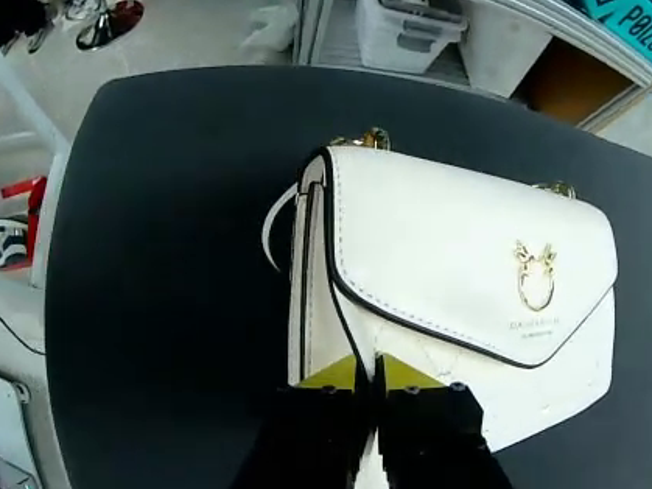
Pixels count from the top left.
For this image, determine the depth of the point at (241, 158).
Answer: Approx. 19.8 cm.
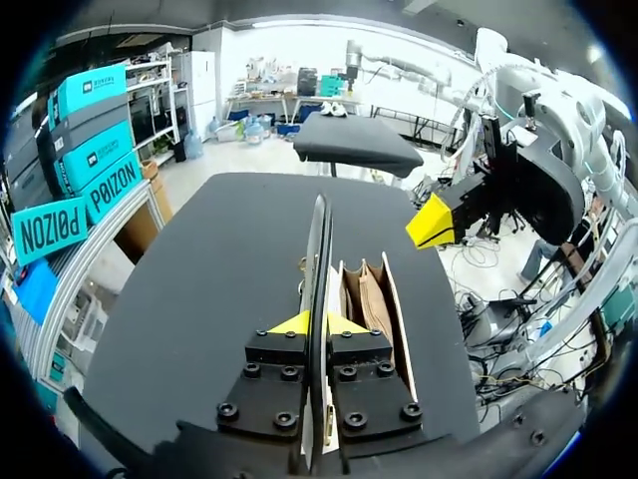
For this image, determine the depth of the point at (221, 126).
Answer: Approx. 361.1 cm.
